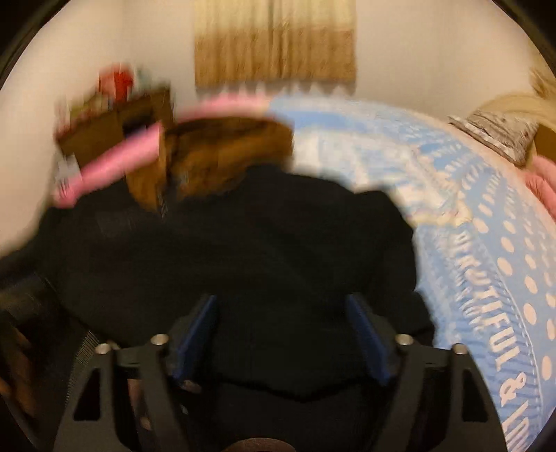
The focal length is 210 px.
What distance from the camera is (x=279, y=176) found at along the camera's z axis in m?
0.23

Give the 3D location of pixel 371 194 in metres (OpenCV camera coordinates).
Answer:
(0.083, -0.040, 0.179)

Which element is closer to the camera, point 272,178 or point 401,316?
point 401,316

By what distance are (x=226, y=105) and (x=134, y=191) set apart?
2.348 feet

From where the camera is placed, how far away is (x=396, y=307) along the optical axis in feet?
0.37

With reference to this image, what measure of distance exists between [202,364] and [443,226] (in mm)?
244

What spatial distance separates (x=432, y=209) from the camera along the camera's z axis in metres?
0.20

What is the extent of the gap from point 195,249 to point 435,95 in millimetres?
2346

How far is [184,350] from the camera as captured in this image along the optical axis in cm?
6.4

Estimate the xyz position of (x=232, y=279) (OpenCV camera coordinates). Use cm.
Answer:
(-3.0, 2.5, 13.2)

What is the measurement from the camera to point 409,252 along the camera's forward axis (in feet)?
0.48

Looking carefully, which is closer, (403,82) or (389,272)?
(389,272)

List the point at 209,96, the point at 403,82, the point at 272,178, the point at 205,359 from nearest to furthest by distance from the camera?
the point at 205,359, the point at 272,178, the point at 403,82, the point at 209,96

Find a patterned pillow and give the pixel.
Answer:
(493, 132)

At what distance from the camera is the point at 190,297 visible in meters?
0.12

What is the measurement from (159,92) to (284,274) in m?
2.18

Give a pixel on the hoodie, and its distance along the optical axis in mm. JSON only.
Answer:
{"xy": [261, 243], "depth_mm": 152}

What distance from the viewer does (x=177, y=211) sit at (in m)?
0.19

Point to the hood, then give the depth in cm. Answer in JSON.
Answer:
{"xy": [229, 156], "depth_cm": 23.6}

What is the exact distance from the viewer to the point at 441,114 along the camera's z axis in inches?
54.26
